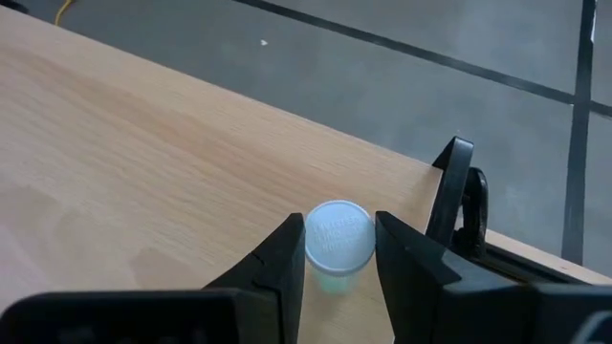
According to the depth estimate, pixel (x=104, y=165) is 0.194m from the camera.
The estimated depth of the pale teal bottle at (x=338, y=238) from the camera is 0.101m.
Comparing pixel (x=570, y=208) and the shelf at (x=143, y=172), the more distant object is pixel (x=570, y=208).
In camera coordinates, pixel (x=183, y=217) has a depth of 0.180m.
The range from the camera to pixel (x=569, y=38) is 1.730m.
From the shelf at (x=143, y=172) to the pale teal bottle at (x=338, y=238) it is 0.147m.
